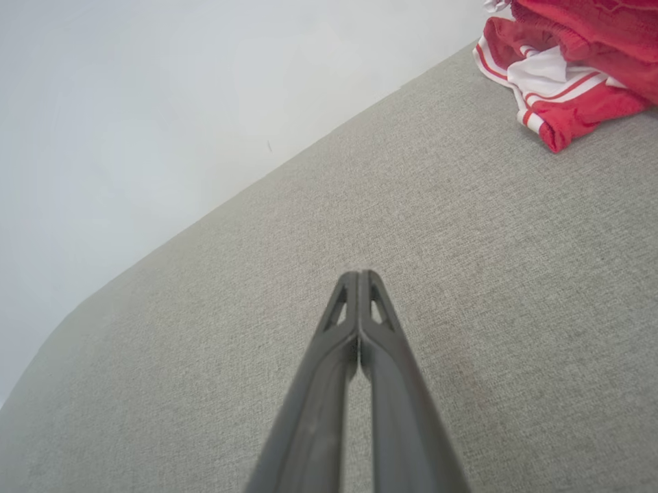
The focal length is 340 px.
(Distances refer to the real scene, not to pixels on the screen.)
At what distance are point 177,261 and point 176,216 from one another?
302 millimetres

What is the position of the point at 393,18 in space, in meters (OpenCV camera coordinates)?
(0.097, -0.341, 0.508)

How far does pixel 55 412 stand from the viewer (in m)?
0.353

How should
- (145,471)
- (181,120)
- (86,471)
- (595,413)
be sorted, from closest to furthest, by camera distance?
(595,413)
(145,471)
(86,471)
(181,120)

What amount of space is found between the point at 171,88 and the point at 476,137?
506 mm

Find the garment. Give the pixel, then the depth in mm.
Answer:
[604, 62], 174 mm

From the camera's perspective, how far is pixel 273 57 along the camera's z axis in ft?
1.768

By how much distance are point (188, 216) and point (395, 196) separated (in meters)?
0.547

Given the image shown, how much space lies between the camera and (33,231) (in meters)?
0.699

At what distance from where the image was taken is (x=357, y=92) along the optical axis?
567mm

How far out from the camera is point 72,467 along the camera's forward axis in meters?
0.278

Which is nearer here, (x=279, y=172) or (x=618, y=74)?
(x=618, y=74)

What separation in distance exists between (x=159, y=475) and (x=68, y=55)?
0.597 metres

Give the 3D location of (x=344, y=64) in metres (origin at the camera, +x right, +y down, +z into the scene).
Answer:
(0.026, -0.286, 0.544)

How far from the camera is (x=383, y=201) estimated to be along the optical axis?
0.817 ft

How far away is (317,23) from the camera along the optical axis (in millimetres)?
515

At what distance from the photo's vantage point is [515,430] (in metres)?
0.121
